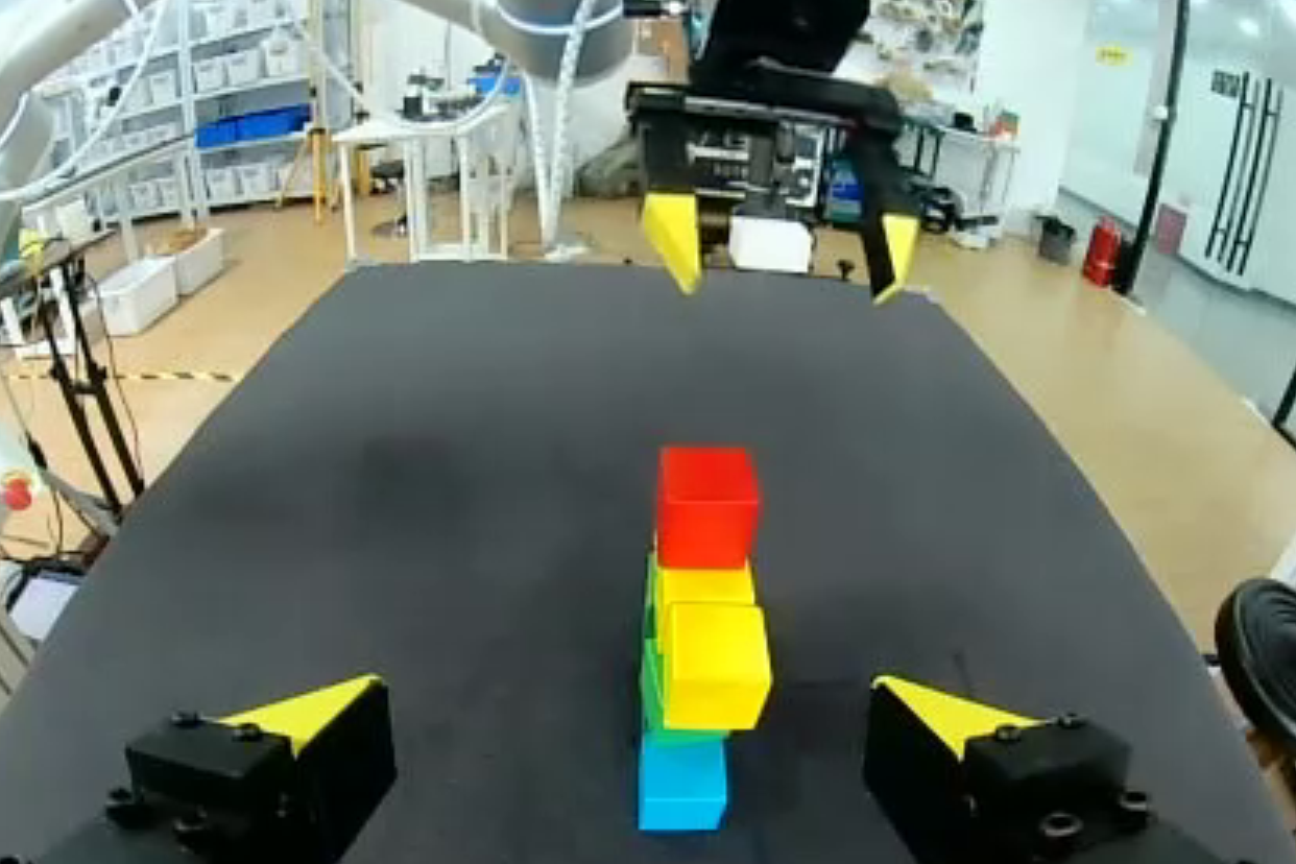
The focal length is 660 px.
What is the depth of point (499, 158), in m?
3.043
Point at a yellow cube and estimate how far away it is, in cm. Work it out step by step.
Pixel: (718, 658)
Edge pixels: (665, 666), (768, 666)
Apparent size = 768 - 665 = 103 px
Actual size ≈ 3.1 cm
Distance = focal length * actual size / apparent size = 660 * 3.1 / 103 = 19.9 cm
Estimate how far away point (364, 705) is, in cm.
9.6
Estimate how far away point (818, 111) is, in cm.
27.9
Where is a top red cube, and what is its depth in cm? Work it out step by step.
Pixel: (705, 511)
Edge pixels: (707, 449), (707, 568)
Apparent size = 568 - 449 = 119 px
Actual size ≈ 4.0 cm
Distance = focal length * actual size / apparent size = 660 * 4.0 / 119 = 22.2 cm
